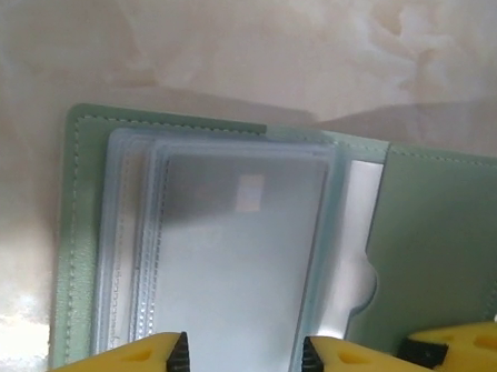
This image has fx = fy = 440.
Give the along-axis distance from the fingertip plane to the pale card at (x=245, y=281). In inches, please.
~1.7 inches

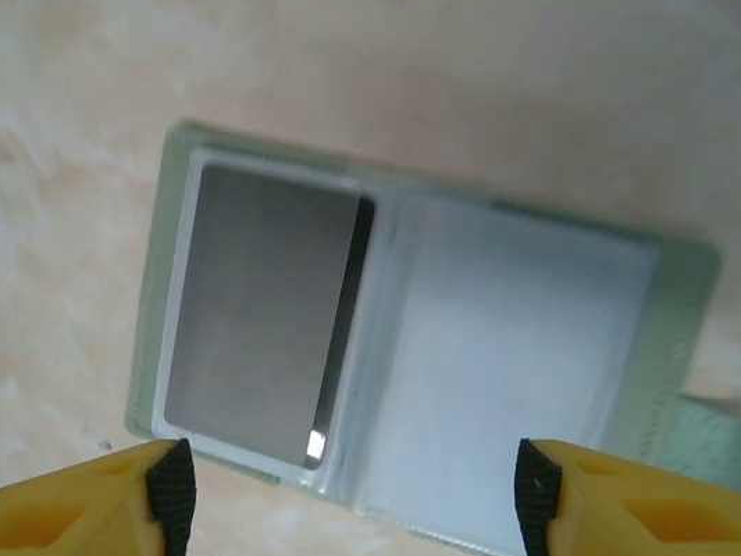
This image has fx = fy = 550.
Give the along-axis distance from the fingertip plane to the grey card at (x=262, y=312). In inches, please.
~2.9 inches

